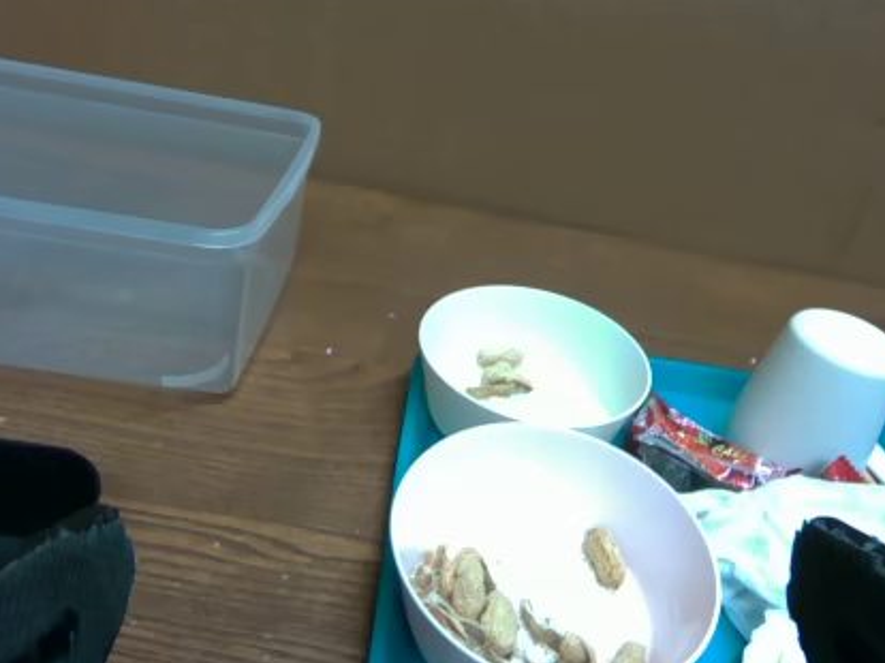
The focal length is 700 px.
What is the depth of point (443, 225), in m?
0.577
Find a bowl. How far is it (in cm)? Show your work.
Pixel: (586, 368)
Edges: (425, 357), (649, 366)
Size in pixels = √((649 - 425)² + (366 - 357)²) = 224 px
True size ≈ 11.7 cm
Distance from the camera = focal length · true size / size in pixels = 700 · 11.7 / 224 = 36.6 cm
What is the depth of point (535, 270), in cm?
53.8
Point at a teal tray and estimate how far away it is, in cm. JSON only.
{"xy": [702, 386], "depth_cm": 42.6}
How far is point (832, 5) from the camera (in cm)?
52.2
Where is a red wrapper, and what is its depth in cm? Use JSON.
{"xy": [687, 454], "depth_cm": 33.7}
